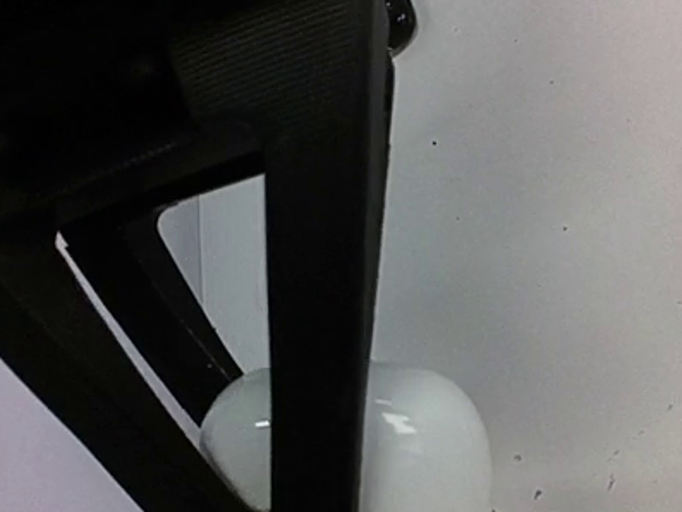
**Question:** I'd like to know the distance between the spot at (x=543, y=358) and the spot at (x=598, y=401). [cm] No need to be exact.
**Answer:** 4

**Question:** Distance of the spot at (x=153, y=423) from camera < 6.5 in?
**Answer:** yes

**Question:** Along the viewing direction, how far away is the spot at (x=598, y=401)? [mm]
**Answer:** 292

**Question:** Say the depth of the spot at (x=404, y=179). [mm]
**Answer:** 423

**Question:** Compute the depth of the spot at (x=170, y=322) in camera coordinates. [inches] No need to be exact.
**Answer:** 4

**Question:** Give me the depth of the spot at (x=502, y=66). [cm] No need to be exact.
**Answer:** 36

